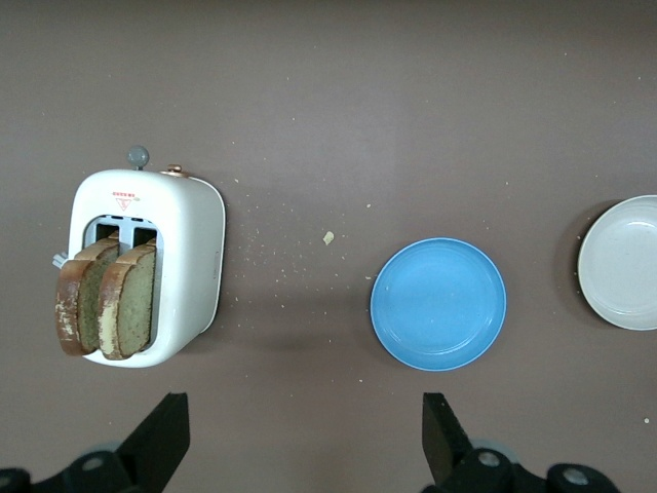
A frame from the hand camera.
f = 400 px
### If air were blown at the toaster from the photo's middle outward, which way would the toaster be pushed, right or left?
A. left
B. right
A. left

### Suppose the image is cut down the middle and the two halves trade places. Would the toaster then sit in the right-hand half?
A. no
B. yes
B. yes

